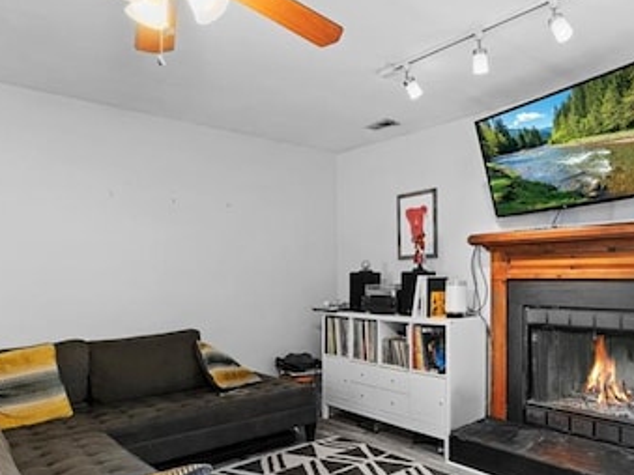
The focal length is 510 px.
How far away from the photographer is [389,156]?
4.52m

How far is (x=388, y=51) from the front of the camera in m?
2.83

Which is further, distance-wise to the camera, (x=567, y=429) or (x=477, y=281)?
(x=477, y=281)

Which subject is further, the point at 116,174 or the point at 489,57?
the point at 116,174

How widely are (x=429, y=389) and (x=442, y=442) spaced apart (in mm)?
398

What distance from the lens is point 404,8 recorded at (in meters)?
2.37

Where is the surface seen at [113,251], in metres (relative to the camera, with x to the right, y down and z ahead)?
(-1.37, 0.12, 3.99)

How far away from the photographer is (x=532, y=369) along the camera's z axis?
10.4 ft

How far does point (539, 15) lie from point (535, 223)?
4.61ft

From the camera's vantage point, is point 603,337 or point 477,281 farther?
point 477,281

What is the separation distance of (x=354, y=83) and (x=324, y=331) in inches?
81.2

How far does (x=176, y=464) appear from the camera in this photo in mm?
3283

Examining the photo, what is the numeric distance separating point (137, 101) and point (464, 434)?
10.3 ft

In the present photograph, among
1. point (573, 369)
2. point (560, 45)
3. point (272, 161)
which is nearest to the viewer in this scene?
point (560, 45)

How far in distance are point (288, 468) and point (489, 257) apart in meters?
1.96

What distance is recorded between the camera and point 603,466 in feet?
7.72

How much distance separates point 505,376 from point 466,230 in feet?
3.73

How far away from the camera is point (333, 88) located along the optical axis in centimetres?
343

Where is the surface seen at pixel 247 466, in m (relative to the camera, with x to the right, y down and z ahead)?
(-0.41, 1.45, 3.27)

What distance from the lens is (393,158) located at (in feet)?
14.7

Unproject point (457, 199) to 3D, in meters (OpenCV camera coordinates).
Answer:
(1.10, -0.29, 3.86)

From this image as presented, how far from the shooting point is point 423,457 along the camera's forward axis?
3.23 meters

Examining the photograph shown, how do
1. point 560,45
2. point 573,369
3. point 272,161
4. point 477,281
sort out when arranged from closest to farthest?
point 560,45, point 573,369, point 477,281, point 272,161
